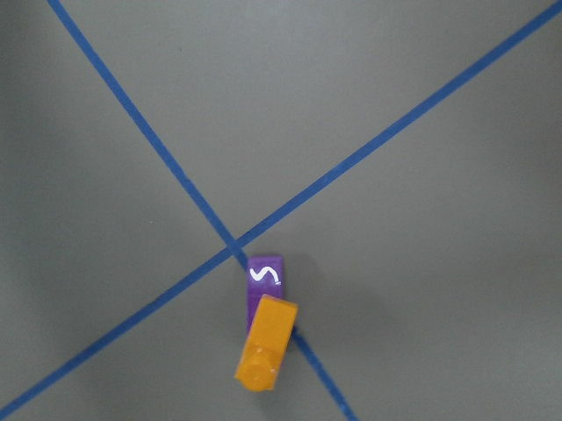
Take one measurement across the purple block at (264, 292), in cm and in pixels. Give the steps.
Actual span ≈ 3.1 cm
Opposite edges: (247, 292), (282, 292)
Span in pixels = 282 - 247 = 35 px
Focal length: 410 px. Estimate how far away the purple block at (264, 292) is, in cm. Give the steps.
Depth = focal length * actual span / span in pixels = 410 * 3.1 / 35 = 36.3 cm
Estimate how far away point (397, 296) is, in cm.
38.2
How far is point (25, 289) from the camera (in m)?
0.406
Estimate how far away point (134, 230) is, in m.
0.399
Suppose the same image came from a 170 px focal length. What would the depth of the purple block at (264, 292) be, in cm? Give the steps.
Depth = focal length * actual span / span in pixels = 170 * 3.1 / 35 = 15.1 cm
